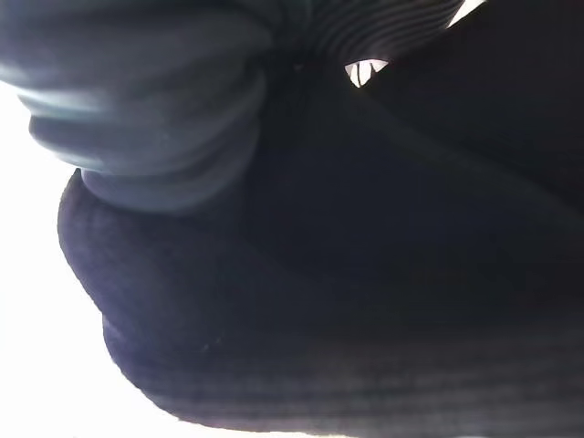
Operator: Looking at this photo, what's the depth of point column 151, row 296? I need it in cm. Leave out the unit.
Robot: 5.5
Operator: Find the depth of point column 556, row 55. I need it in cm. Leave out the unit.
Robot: 6.0
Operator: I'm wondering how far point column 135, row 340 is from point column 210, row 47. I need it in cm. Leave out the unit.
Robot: 5.6
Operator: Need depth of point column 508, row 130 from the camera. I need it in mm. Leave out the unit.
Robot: 60
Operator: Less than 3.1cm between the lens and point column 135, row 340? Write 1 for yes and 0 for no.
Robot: 0
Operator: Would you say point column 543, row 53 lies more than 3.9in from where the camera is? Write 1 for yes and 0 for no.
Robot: 0
